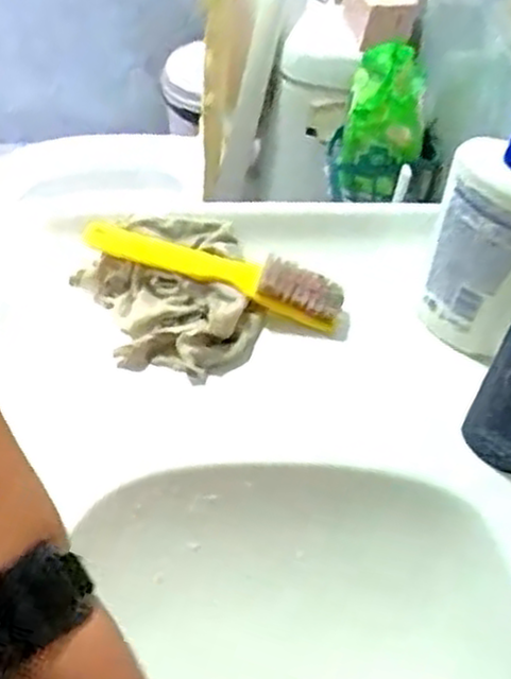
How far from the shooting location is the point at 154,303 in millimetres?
624

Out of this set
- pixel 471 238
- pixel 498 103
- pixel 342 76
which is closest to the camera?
pixel 471 238

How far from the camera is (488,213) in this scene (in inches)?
21.90

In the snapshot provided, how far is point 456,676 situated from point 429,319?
0.26 meters

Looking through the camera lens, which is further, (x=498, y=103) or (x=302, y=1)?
(x=302, y=1)

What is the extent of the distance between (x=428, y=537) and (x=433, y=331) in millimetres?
171

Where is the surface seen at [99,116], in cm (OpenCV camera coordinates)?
(-42.0, -58.9, 218.3)

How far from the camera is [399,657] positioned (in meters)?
0.53

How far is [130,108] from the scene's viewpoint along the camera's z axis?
2106 mm

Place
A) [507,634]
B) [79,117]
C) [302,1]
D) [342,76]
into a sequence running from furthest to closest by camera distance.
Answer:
[79,117]
[302,1]
[342,76]
[507,634]

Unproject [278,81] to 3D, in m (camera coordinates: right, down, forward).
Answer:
(0.029, -0.370, 1.223)

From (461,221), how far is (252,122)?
1026 mm

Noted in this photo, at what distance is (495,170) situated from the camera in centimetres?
53.7

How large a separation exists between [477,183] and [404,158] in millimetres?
449

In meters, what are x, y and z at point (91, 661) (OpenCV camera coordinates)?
(-0.066, 0.131, 0.310)

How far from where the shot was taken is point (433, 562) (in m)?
0.53

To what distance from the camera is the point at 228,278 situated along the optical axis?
24.71 inches

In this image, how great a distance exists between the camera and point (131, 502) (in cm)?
54.3

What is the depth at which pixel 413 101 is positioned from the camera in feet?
3.07

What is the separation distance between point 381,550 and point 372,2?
0.85 meters

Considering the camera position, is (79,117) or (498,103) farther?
(79,117)

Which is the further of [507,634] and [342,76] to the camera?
[342,76]

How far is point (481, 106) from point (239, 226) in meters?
0.42
